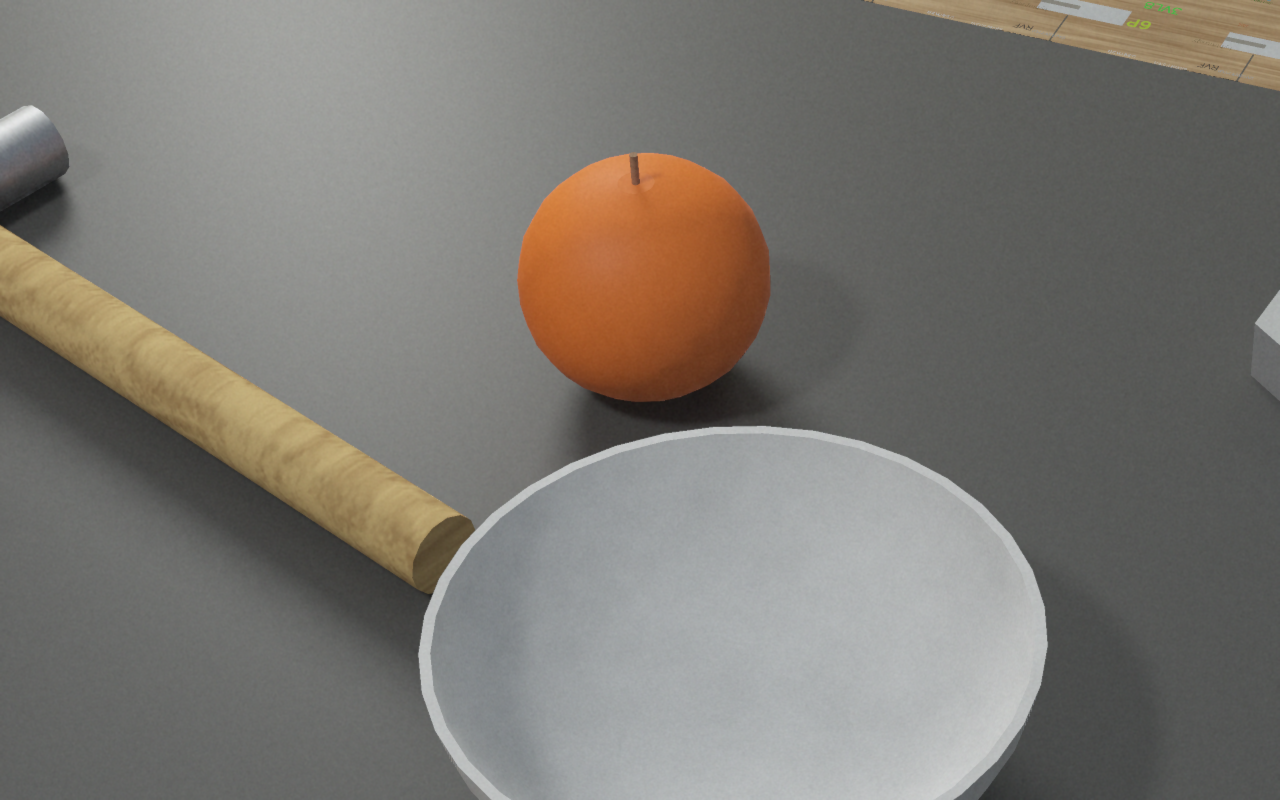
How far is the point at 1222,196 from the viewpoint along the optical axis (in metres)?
0.953

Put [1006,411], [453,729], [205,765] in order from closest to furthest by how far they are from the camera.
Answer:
[453,729] → [205,765] → [1006,411]

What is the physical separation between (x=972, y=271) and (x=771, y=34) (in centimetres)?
15.7

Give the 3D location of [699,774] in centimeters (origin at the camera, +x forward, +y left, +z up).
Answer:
(76.9, -1.6, -9.9)

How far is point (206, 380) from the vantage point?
87.7cm

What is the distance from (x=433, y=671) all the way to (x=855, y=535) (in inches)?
5.15

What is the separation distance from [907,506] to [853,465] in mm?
19

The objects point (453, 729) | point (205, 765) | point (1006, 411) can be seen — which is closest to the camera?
point (453, 729)

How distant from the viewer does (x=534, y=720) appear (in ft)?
2.546

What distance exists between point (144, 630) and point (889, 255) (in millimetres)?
272

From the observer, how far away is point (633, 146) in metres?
0.999

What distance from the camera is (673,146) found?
39.25 inches

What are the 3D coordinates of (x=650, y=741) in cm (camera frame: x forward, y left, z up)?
(77.9, -0.3, -9.1)

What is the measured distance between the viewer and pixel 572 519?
0.799 metres

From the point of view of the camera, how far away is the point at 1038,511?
0.843 m

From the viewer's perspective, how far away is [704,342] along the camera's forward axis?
857mm

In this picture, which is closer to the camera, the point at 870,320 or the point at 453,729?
the point at 453,729

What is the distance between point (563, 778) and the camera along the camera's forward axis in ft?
2.514

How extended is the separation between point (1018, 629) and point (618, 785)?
11.3cm

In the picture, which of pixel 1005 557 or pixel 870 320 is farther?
pixel 870 320

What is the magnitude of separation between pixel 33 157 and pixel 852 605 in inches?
13.86

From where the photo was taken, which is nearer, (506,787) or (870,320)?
(506,787)

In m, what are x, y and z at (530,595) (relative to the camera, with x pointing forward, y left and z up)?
(0.791, 0.030, -0.053)
